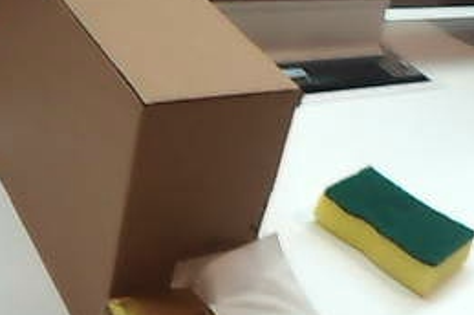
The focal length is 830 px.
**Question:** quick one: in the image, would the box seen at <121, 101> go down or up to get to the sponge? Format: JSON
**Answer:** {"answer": "down"}

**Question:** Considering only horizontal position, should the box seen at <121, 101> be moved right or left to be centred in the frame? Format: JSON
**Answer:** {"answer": "right"}

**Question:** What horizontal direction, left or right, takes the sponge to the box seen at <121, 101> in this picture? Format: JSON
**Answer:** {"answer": "left"}

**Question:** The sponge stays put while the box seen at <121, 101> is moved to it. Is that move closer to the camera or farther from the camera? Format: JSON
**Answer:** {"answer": "farther"}

